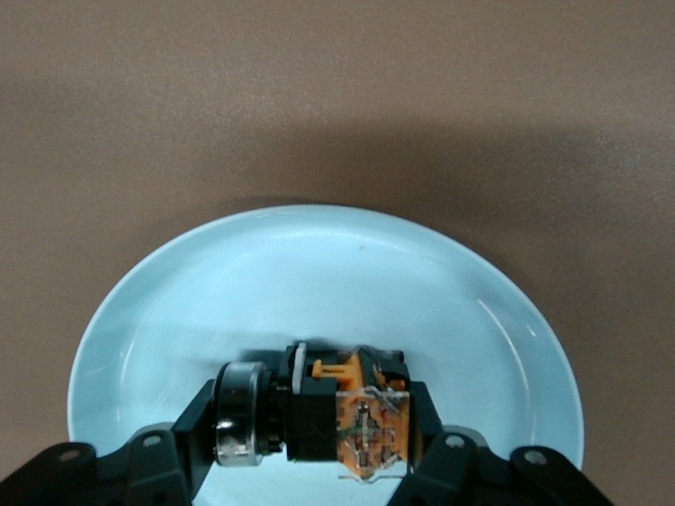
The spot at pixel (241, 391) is 1.2 in above the table.
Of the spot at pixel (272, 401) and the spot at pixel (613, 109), the spot at pixel (272, 401) is higher.
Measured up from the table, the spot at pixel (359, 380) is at 0.9 in.
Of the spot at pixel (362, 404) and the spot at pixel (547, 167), the spot at pixel (362, 404) is higher.
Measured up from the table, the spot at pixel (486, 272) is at 0.6 in.
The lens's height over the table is 5.6 in.
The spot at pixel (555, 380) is 0.7 in above the table.
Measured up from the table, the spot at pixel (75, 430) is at 0.8 in.
